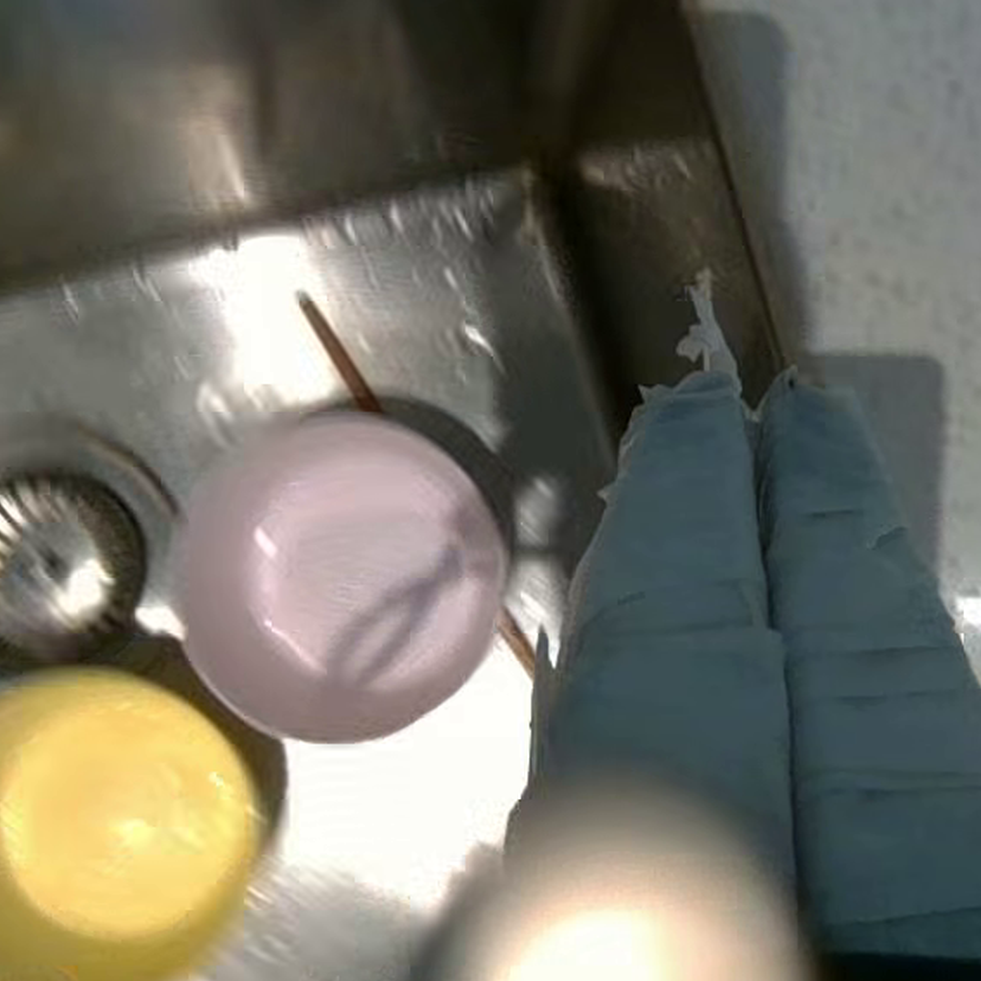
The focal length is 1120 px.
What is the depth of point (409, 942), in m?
0.443
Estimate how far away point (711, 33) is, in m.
0.252
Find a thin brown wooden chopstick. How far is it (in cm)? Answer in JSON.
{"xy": [320, 327], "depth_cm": 44.4}
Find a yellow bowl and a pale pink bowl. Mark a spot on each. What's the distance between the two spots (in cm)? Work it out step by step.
Yellow bowl: pixel (82, 838), depth ≈ 39.0 cm
Pale pink bowl: pixel (343, 556), depth ≈ 42.6 cm
Gap across the image ≈ 12.8 cm
Depth gap = 42.6 - 39.0 = 3.6 cm
Total distance = sqrt(gap across the image^2 + depth gap^2) = sqrt(12.8^2 + 3.6^2) = 13.3 cm
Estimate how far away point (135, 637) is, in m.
0.432
